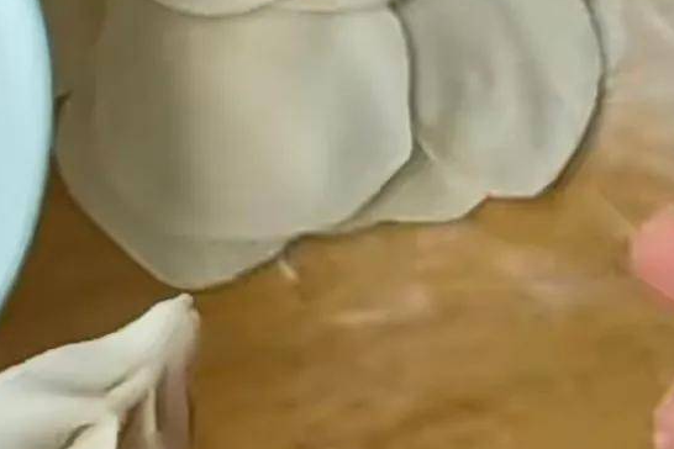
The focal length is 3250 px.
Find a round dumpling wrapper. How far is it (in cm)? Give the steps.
Pixel: (247, 116)
Edge pixels: (96, 112), (407, 120)
Apparent span = sqrt((407 - 96)**2 + (120 - 112)**2) = 311 px
Real span ~ 6.8 cm
Depth = focal length * real span / apparent span = 3250 * 6.8 / 311 = 71.1 cm
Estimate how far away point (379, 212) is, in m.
0.713
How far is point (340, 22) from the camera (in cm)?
72.6
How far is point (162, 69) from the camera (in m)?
0.711
